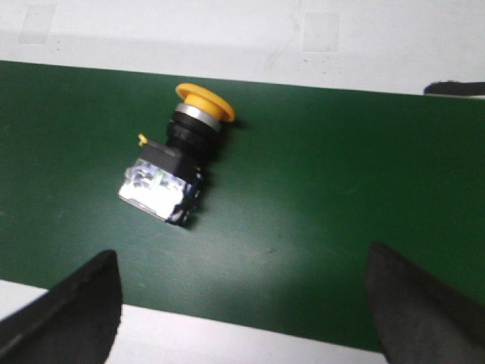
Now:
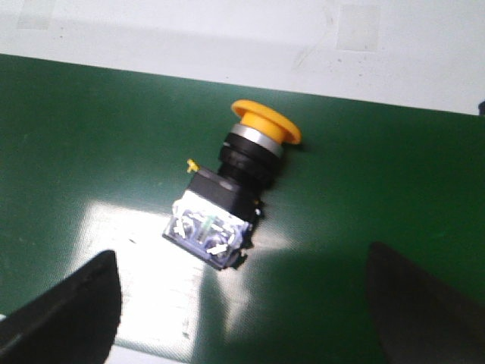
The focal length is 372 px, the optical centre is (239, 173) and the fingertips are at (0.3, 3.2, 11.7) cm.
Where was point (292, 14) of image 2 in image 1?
[263, 22]
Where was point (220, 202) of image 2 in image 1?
[165, 166]
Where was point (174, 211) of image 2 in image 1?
[127, 176]
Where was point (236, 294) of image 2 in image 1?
[184, 247]
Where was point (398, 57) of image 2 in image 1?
[356, 56]
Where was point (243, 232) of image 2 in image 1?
[183, 190]
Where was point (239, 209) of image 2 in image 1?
[182, 172]
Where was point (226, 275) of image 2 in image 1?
[175, 232]
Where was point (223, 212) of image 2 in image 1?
[167, 175]
